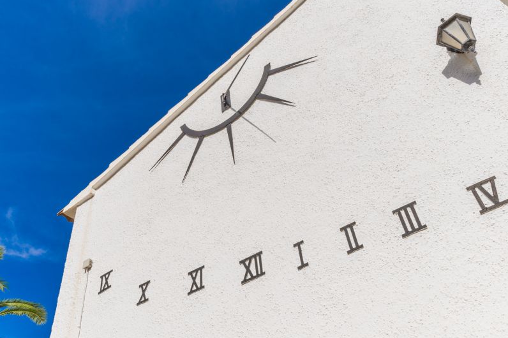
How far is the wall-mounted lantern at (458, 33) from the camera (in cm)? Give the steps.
Edges: (456, 13), (456, 54)
True size ≈ 30.5 cm
Size in the image = 54 − 13 = 41 px
Focal length ≈ 430 px
Depth = focal length × true size / size in the image = 430 × 30.5 / 41 = 319.9 cm
